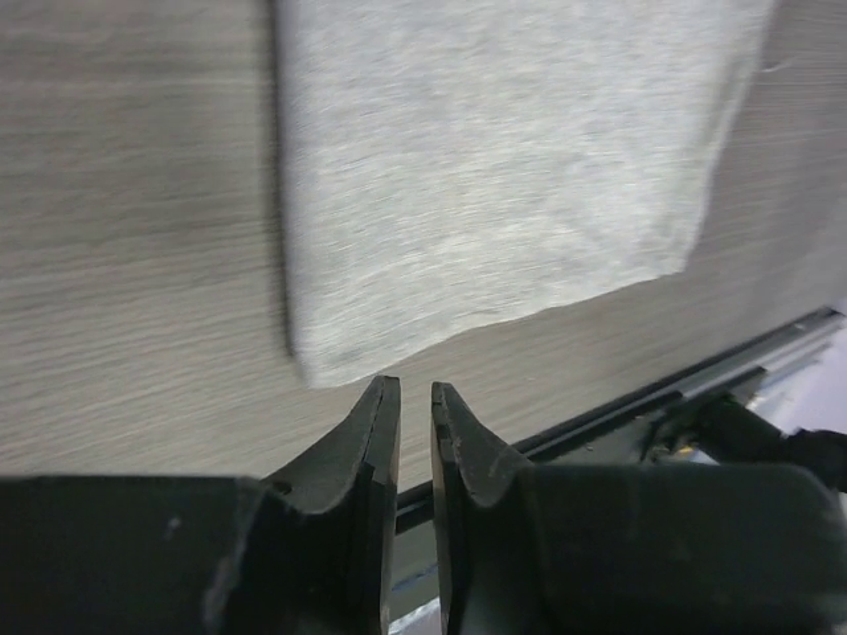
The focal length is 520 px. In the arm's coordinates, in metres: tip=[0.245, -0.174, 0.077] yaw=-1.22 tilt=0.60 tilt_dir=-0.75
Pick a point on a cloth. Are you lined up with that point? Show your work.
Cloth: pixel (498, 162)
Where the gripper would land if lowered vertically: (318, 277)
Offset right in the picture ≈ 0.080 m
Offset up in the picture ≈ 0.032 m
Picture right, in the arm's axes = (cos(yaw), sin(yaw)) = (cos(-1.22), sin(-1.22)) = (0.344, -0.939)
Picture up, in the arm's axes = (-sin(yaw), cos(yaw)) = (0.939, 0.344)
Move = offset right × picture right + offset up × picture up = 0.080 × (0.344, -0.939) + 0.032 × (0.939, 0.344) = (0.058, -0.064) m
New position = tip + move = (0.245, -0.174) + (0.058, -0.064) = (0.303, -0.238) m
Length of the move = √(0.058² + (-0.064)²) = 0.086 m
Lined up (within 0.02 m)? 0.086 ≥ 0.02, so no
